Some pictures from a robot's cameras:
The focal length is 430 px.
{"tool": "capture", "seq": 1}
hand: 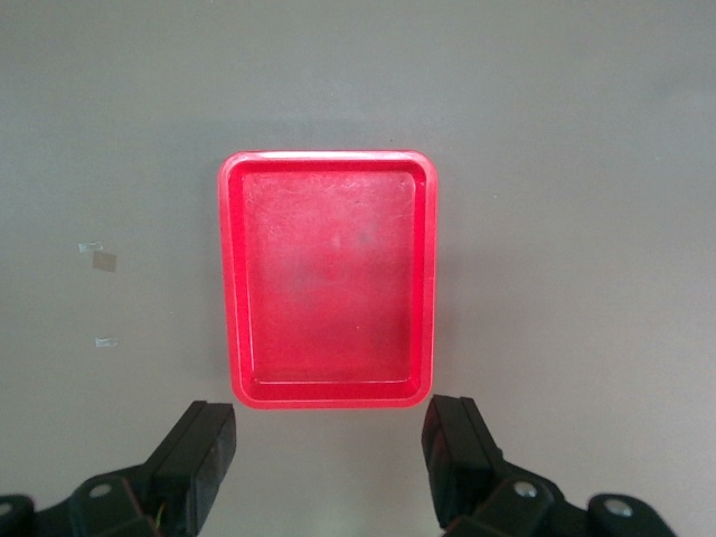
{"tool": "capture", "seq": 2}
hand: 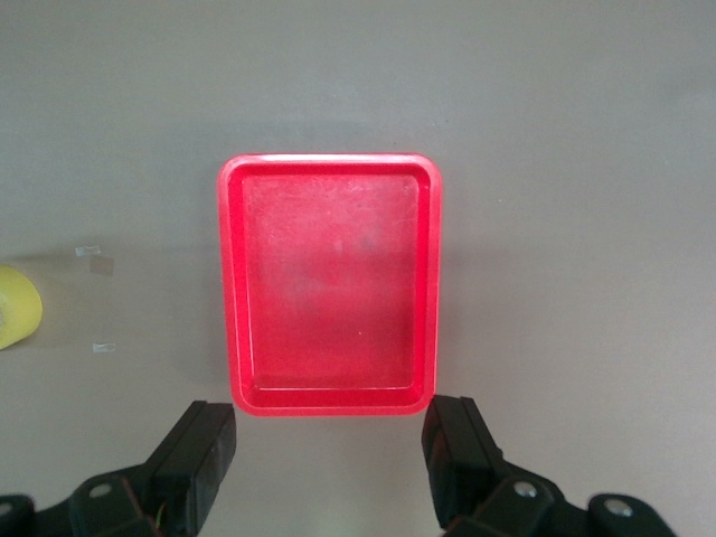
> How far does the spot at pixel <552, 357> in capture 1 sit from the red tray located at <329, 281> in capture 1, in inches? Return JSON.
{"value_in": 12.8}
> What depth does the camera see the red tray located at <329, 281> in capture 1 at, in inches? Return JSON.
{"value_in": 22.5}
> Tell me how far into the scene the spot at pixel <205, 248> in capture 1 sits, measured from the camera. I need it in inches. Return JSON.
{"value_in": 22.2}
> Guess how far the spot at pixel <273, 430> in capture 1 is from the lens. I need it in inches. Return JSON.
{"value_in": 24.1}
